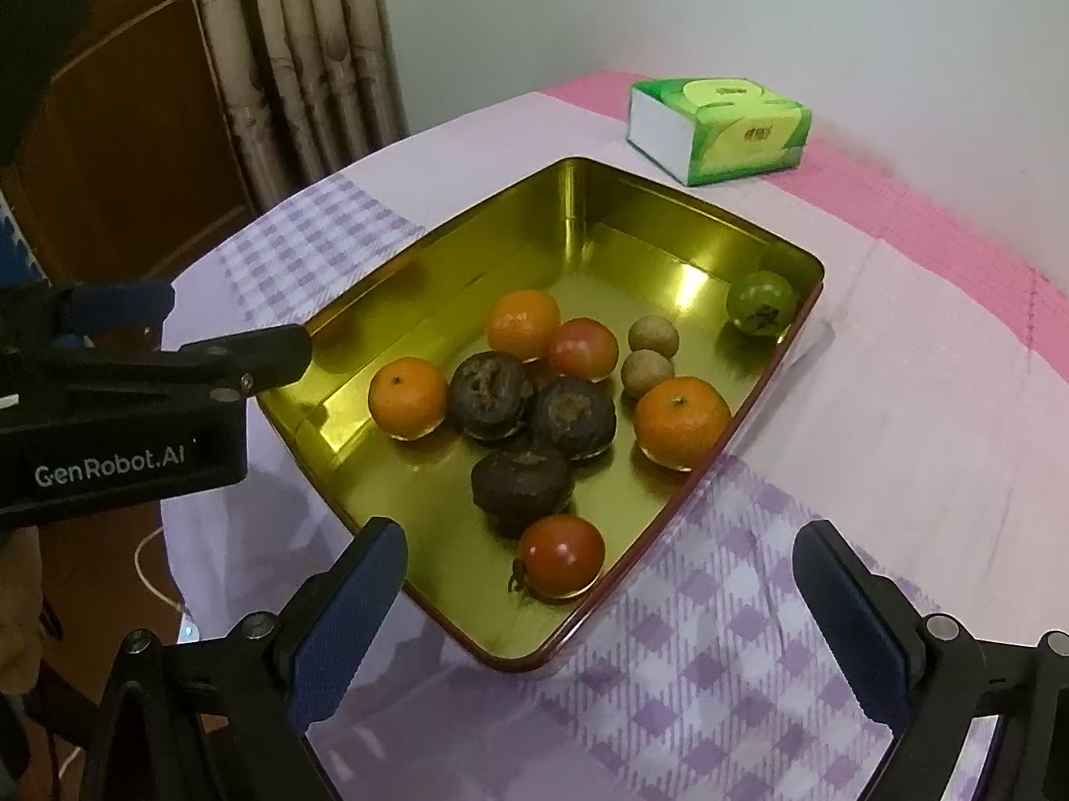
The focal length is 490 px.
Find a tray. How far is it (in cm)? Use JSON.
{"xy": [620, 245], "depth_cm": 30.0}
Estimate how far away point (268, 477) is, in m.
0.199
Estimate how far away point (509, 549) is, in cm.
18.6
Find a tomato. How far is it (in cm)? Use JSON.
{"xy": [558, 560], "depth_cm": 16.0}
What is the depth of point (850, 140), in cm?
41.6
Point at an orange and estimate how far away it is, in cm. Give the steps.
Position in the image: (682, 416)
Endpoints: (650, 459), (707, 382)
Size in the image = sqrt((707 - 650)^2 + (459 - 382)^2) = 96 px
Real size ≈ 3.9 cm
Distance from the camera = focal length * real size / size in the image = 490 * 3.9 / 96 = 19.9 cm
